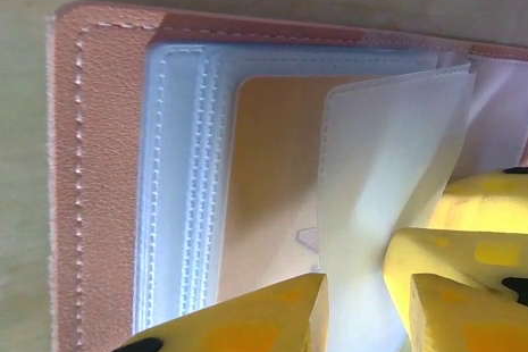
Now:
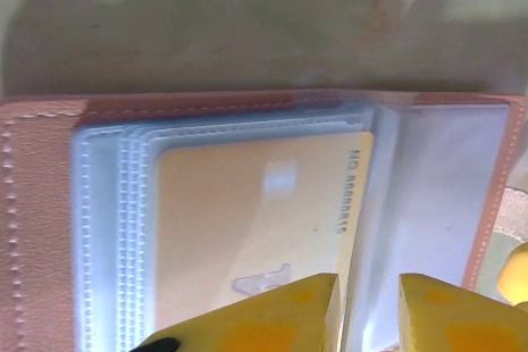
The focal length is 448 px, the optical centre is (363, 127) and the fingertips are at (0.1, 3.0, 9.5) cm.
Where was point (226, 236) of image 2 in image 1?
[294, 181]
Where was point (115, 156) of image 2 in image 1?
[193, 79]
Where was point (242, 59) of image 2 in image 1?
out of view
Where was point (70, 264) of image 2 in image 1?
[135, 202]
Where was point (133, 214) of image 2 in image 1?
[208, 148]
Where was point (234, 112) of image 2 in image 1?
[308, 45]
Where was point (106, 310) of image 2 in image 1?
[171, 257]
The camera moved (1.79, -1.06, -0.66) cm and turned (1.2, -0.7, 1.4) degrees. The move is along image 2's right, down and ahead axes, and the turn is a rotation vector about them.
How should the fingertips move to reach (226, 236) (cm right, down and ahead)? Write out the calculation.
Match in image 1: (294, 181)
Lens distortion: small
Without the rotation = (294, 181) rotated by (-1.2, 0.7, -1.4) degrees = (301, 192)
Parallax in x = 301 - 226 = 75 px
Pixels from centre = 301 - 363 = -62 px
Depth = (focal length × move right - pixels from centre × move ahead) / parallax = (448 × 1.79 - (-62) × (-0.66)) / 75 = (801.92 - 40.92) / 75 = 761 / 75 = 10.1 cm
Right of the camera = (x - centre x) × depth / focal length = (226 - 363) × 10.1 / 448 = -3.1 cm
Down from the camera = (y - centre y) × depth / focal length = (236 - 127) × 10.1 / 448 = 2.5 cm
From the fingertips = (right, down, depth) - fingertips = (-3.1, 2.5, 10.1) - (0.1, 3.0, 9.5) = (-3.2, -0.5, 0.6) cm
Between the fingers? maybe
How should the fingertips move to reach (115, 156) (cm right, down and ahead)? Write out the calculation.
Match in image 1: (193, 79)
Lens distortion: small
Without the rotation = (193, 79) rotated by (-1.2, 0.7, -1.4) degrees = (199, 93)
Parallax in x = 199 - 115 = 84 px
Pixels from centre = 199 - 363 = -164 px
Depth = (focal length × move right - pixels from centre × move ahead) / parallax = (448 × 1.79 - (-164) × (-0.66)) / 84 = (801.92 - 108.24) / 84 = 693.68 / 84 = 8.3 cm
Right of the camera = (x - centre x) × depth / focal length = (115 - 363) × 8.3 / 448 = -4.6 cm
Down from the camera = (y - centre y) × depth / focal length = (156 - 127) × 8.3 / 448 = 0.5 cm
From the fingertips = (right, down, depth) - fingertips = (-4.6, 0.5, 8.3) - (0.1, 3.0, 9.5) = (-4.7, -2.5, -1.2) cm
Between the fingers? no
